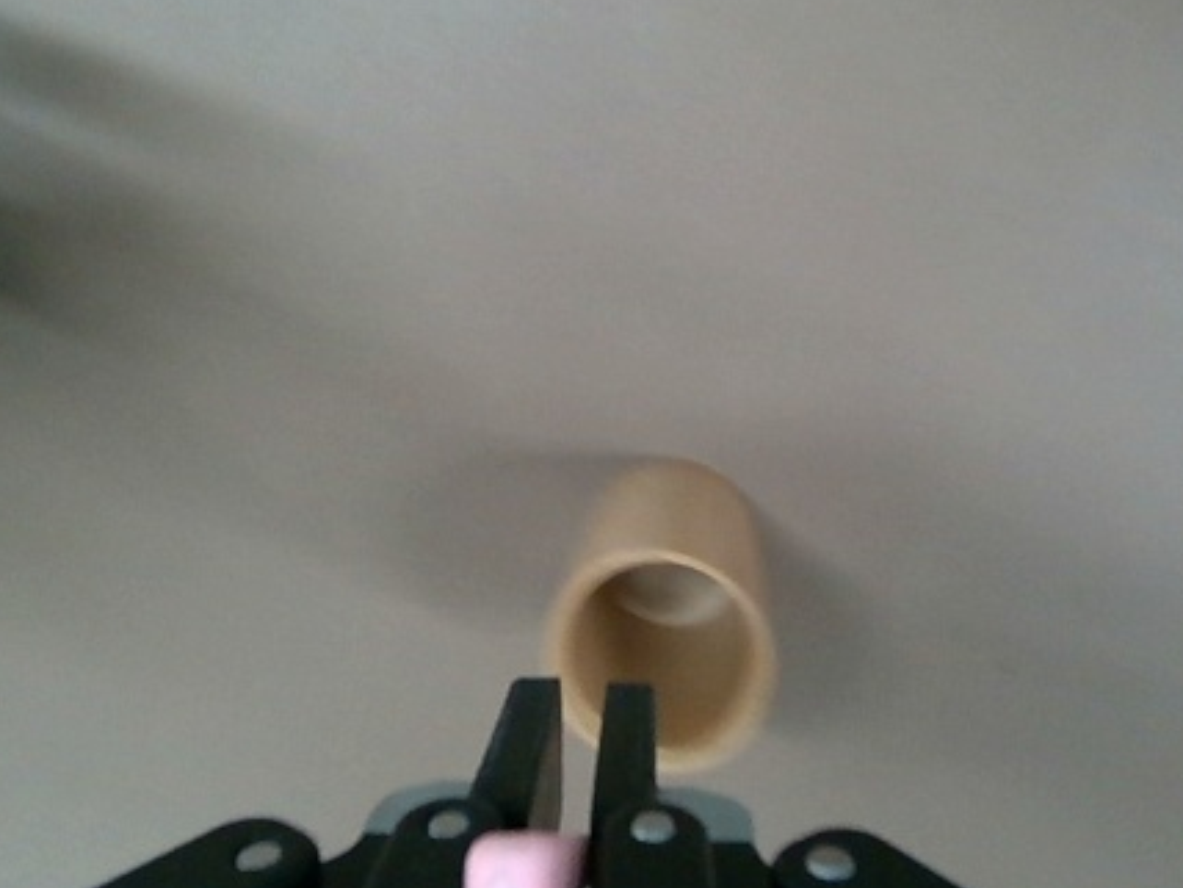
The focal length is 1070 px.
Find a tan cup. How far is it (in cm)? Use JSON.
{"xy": [661, 645], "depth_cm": 46.8}
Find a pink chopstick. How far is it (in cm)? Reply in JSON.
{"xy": [521, 883], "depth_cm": 10.8}
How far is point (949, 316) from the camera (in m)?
0.475
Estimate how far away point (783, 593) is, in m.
0.500
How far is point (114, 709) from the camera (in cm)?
52.2
